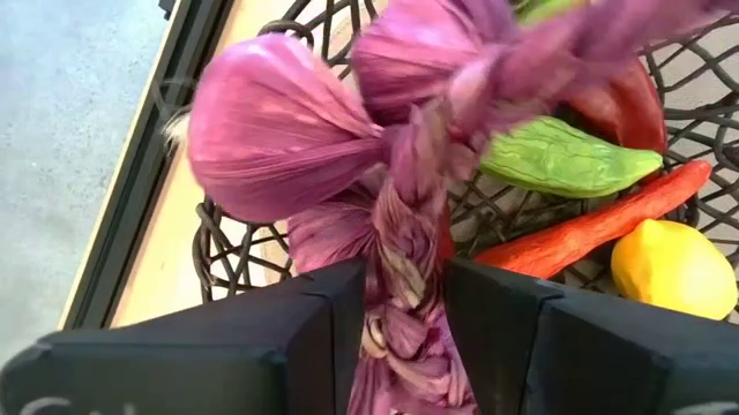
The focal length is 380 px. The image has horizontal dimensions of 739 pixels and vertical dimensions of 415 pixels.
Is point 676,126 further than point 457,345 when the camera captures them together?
Yes

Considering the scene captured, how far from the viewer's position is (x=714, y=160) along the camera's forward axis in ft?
0.711

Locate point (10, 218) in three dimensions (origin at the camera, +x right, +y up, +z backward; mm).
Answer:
(-1181, -29, -1208)

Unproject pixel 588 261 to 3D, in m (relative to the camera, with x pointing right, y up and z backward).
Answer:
(0.134, -0.032, -0.230)

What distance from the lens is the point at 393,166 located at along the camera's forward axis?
0.091 m

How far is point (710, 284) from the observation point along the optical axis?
183mm

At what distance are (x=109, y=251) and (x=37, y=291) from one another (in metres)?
1.372

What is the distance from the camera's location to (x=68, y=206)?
1185 millimetres

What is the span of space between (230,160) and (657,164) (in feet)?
0.644

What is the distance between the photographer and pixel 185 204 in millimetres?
259

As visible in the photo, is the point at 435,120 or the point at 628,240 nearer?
the point at 435,120

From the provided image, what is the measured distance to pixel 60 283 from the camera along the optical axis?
1223 millimetres

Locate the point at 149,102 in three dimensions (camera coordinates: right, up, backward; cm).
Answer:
(-15.1, 7.3, -25.1)

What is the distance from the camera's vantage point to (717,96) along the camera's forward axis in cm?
21.3

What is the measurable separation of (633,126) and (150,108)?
0.969 ft

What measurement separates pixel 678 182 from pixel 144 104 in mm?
328

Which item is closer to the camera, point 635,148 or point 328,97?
point 328,97

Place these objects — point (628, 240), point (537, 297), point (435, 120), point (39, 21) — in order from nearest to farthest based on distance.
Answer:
point (537, 297) < point (435, 120) < point (628, 240) < point (39, 21)

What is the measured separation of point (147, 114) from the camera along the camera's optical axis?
0.827ft

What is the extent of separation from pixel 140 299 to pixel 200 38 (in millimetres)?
188

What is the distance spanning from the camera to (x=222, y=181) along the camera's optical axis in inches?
3.61

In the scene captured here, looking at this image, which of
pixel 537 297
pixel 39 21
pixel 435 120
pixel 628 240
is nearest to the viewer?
pixel 537 297

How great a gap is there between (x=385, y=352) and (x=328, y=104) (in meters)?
0.072
